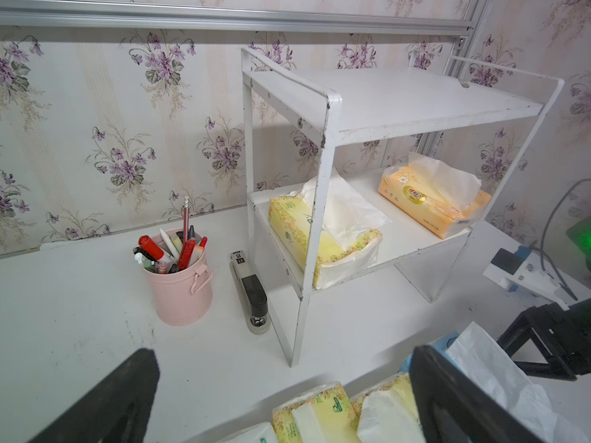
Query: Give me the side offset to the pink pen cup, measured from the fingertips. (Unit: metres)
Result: left by 0.151
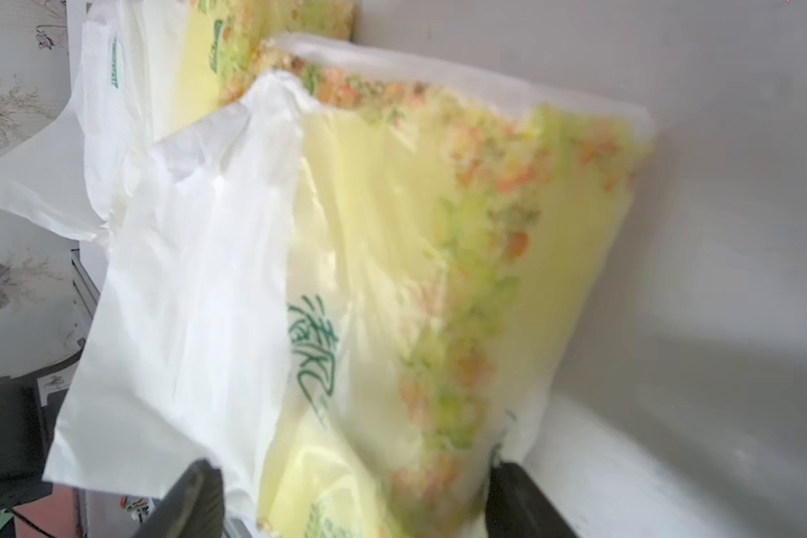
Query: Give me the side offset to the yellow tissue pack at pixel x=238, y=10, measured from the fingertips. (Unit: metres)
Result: left by 0.032
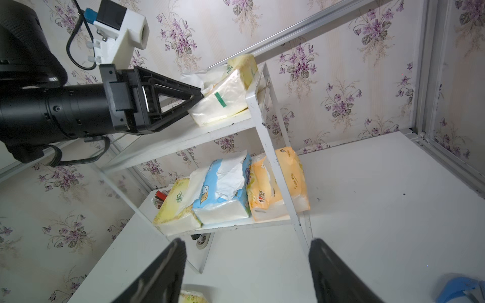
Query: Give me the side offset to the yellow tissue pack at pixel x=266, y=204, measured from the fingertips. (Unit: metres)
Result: right by 0.035
